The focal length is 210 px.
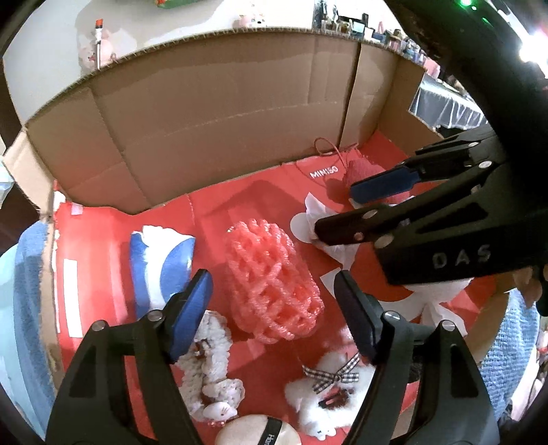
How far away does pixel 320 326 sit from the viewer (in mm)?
131

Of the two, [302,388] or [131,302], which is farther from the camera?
[131,302]

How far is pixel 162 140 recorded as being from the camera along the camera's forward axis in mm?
138

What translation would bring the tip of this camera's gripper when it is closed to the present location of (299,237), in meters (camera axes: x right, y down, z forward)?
(0.023, -0.019, 0.041)

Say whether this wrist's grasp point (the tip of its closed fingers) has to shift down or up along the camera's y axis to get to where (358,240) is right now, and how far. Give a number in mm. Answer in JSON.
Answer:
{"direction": "up", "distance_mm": 24}

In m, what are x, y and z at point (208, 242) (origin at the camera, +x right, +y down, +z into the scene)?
(-0.051, 0.019, 0.164)

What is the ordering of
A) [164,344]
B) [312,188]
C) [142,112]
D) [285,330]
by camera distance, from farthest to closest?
[312,188], [142,112], [285,330], [164,344]

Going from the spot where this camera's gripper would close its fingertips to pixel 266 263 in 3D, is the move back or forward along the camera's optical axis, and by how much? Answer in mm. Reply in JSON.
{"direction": "back", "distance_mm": 32}

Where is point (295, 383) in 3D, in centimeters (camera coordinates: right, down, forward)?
(1.5, 10.3, 10.1)

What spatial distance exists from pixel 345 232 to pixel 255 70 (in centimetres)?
12.6

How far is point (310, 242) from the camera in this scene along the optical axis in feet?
0.56

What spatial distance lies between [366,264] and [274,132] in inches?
5.52

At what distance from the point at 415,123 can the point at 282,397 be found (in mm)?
282

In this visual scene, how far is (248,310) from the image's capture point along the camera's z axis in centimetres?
8.8

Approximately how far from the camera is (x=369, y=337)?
0.212ft

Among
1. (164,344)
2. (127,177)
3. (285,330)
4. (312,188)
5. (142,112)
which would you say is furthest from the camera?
(312,188)

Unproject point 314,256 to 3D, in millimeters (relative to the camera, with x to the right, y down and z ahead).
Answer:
(34, 30, 162)

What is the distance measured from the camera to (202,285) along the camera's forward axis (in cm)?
10.1

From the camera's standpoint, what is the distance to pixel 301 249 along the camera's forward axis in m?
0.17

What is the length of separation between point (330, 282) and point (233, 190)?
0.389 ft

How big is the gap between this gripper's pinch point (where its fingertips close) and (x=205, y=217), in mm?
82

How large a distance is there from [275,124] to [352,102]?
0.09m

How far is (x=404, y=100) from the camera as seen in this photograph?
0.18 meters

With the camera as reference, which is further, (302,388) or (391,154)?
(391,154)

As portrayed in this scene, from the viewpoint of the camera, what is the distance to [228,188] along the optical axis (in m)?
0.20

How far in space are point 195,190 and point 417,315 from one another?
0.23m

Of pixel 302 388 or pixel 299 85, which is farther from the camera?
pixel 299 85
